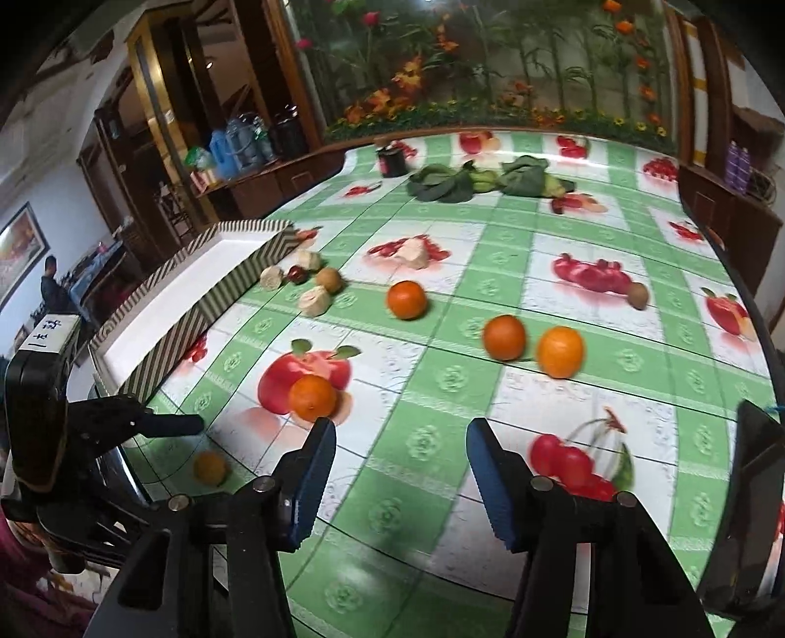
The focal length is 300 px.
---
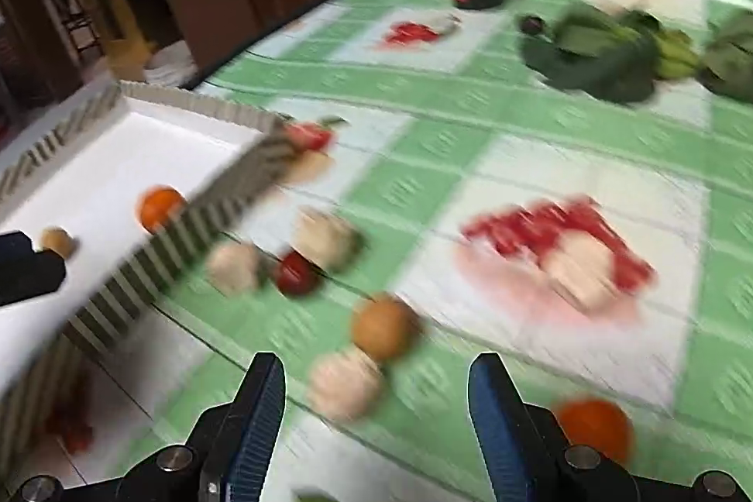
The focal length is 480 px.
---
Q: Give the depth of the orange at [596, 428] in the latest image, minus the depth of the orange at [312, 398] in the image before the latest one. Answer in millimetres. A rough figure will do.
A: -53mm
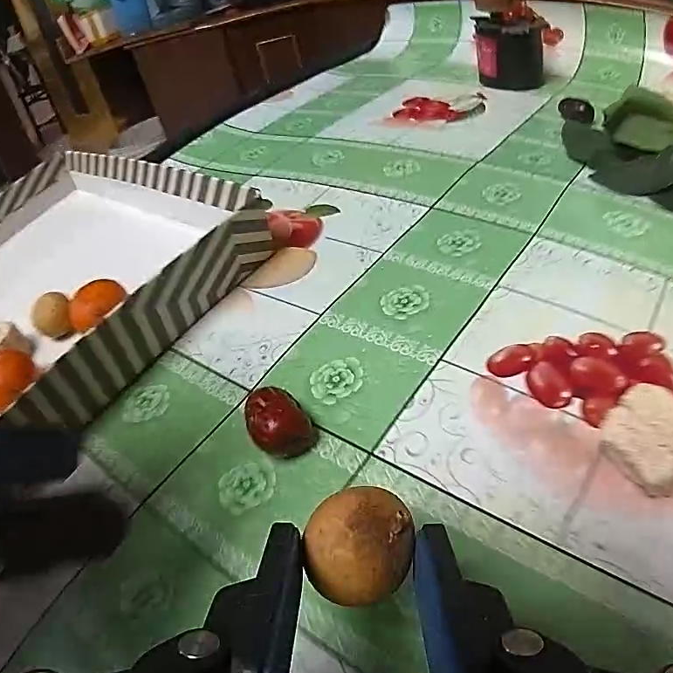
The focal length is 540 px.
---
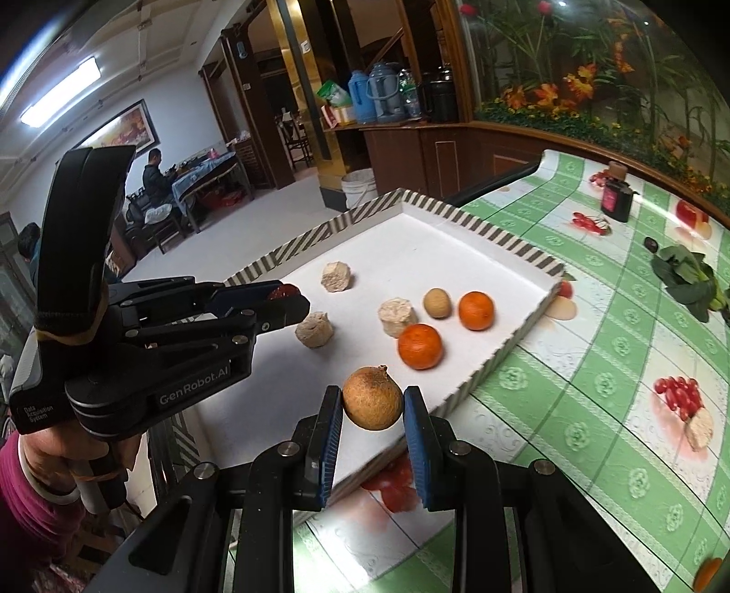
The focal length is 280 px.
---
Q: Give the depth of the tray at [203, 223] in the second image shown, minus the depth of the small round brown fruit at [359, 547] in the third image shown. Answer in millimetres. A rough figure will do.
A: 155mm
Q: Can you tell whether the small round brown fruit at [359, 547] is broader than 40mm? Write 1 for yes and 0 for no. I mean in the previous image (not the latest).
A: 0
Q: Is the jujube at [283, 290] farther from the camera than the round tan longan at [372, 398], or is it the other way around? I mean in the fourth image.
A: the jujube
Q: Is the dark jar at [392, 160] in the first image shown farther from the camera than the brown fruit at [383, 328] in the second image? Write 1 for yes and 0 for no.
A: 1
